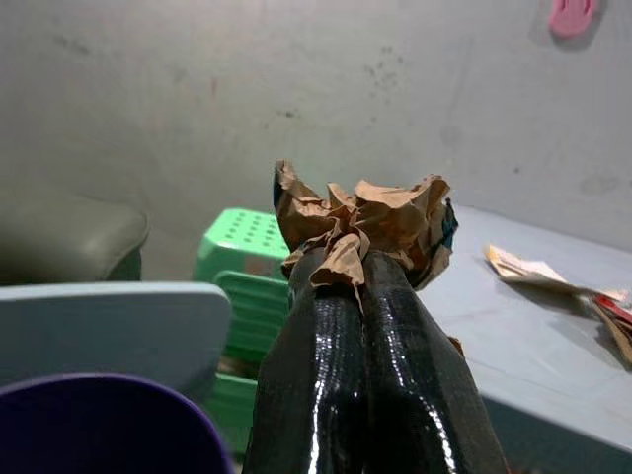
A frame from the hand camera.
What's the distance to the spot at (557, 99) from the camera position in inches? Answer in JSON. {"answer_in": 35.5}
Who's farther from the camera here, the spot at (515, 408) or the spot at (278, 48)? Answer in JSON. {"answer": "spot at (278, 48)"}
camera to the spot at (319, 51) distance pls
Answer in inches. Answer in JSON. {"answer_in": 38.7}
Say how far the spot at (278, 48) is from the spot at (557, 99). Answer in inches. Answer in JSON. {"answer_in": 26.4}
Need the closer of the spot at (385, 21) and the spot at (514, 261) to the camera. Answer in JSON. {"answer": "spot at (514, 261)"}
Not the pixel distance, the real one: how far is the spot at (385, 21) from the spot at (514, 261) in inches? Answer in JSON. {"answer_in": 26.0}
